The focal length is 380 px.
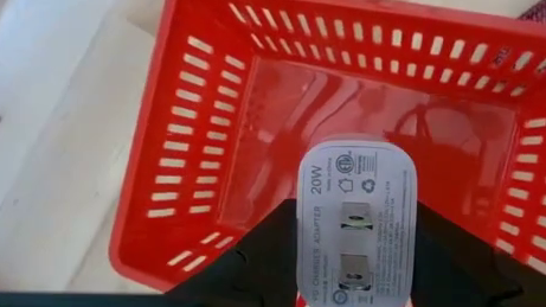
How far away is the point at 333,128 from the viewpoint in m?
0.173

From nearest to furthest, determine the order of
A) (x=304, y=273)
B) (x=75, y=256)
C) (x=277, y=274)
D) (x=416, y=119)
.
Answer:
(x=277, y=274) < (x=304, y=273) < (x=416, y=119) < (x=75, y=256)

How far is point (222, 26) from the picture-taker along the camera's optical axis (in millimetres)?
159

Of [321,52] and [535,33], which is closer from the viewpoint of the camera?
[535,33]

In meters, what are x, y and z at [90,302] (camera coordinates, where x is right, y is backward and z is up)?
(-0.017, -0.037, -0.014)

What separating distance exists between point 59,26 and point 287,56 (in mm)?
141

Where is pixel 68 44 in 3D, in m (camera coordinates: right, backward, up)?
(-0.115, -0.224, 0.061)

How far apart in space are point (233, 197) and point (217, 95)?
49mm

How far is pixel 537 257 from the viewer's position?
12.1 centimetres

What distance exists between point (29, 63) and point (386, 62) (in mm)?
204

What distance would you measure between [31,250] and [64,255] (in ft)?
0.073

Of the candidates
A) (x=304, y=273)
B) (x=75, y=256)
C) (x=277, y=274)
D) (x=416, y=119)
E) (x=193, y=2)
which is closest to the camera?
(x=277, y=274)

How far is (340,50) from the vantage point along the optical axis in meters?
0.151

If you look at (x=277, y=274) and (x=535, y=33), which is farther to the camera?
(x=535, y=33)

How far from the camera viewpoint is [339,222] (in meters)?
0.091

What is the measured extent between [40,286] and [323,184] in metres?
0.203

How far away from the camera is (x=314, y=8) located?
12.6 centimetres

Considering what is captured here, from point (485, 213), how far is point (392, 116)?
2.22 inches

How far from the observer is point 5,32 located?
9.35 inches

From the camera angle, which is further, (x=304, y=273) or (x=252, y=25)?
(x=252, y=25)

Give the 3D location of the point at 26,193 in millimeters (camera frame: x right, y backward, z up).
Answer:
(-139, -228, -23)

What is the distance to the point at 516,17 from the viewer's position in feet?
0.508

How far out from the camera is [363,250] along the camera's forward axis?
0.090 metres
